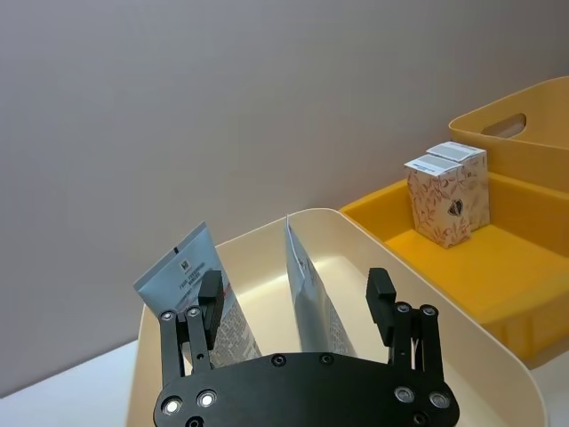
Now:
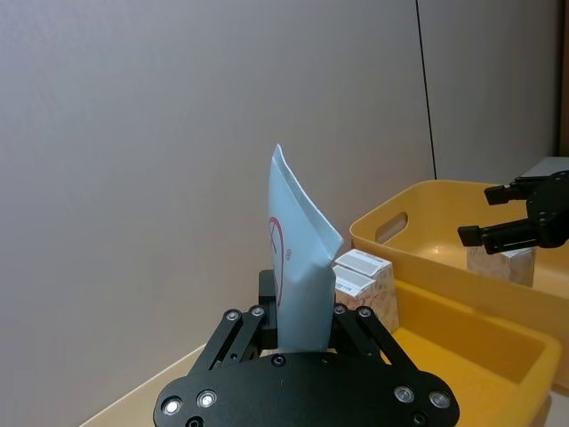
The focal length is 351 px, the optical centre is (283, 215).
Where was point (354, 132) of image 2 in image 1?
[466, 15]
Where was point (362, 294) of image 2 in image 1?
[445, 176]
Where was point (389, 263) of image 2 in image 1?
[483, 151]
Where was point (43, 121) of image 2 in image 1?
[174, 0]
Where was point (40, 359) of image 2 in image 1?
[173, 196]
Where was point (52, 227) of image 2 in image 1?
[181, 91]
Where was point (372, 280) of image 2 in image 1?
[459, 164]
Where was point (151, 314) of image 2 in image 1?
[252, 177]
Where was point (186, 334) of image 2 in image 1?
[280, 200]
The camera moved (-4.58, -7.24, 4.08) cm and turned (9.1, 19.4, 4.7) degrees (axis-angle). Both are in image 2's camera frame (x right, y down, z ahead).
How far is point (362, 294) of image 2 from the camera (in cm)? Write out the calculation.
Match in image 1: (445, 176)
Lens distortion: small
With the camera's turn undone = (445, 176) rotated by (-9.1, -19.4, -4.7) degrees = (314, 226)
Shift in y = 226 - 294 = -68 px
Pixels from centre = 226 - 215 = 11 px
Depth = (focal length × move down - pixels from centre × move ahead) / shift = (351 × (-7.24) - 11 × 4.08) / (-68) = (-2541.24 - 44.88) / (-68) = -2586.12 / (-68) = 38.0 cm
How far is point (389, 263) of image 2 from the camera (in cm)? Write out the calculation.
Match in image 1: (483, 151)
Lens distortion: small
With the camera's turn undone = (483, 151) rotated by (-9.1, -19.4, -4.7) degrees = (342, 202)
Shift in y = 202 - 263 = -61 px
Pixels from centre = 202 - 215 = -13 px
Depth = (focal length × move down - pixels from centre × move ahead) / shift = (351 × (-7.24) - (-13) × 4.08) / (-61) = (-2541.24 - (-53.04)) / (-61) = -2488.2 / (-61) = 40.8 cm
